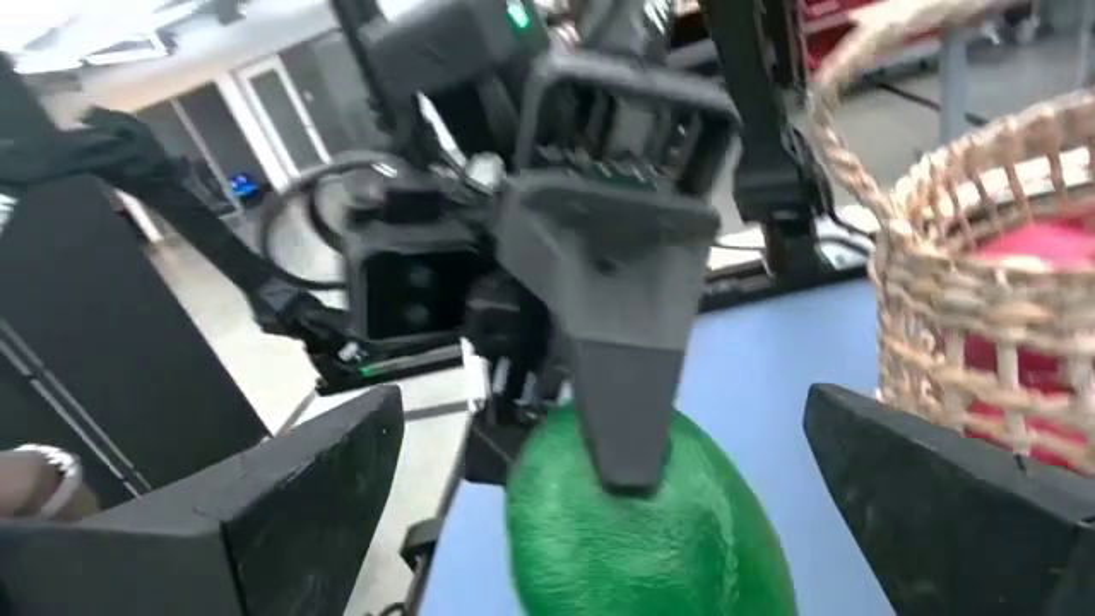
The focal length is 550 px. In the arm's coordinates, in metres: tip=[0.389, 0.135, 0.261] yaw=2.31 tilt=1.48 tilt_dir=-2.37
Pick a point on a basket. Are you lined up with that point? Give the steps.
Basket: at (1005, 307)
Spot straight below the gripper: (628, 469)
Gap right in the picture ≈ 0.140 m
Gap up in the picture ≈ 0.093 m
Picture right, in the arm's axes = (cos(yaw), sin(yaw)) = (cos(2.31), sin(2.31)) = (-0.674, 0.739)
Picture up, in the arm's axes = (-sin(yaw), cos(yaw)) = (-0.739, -0.674)
Move = gap right · picture right + gap up · picture up = 0.140 · (-0.674, 0.739) + 0.093 · (-0.739, -0.674) = (-0.163, 0.041) m
Target = tip + move = (0.389, 0.135) + (-0.163, 0.041) = (0.226, 0.176) m
Distance to move = √((-0.163)² + 0.041²) = 0.168 m
Lined up (within 0.02 m)? 0.168 ≥ 0.02, so no
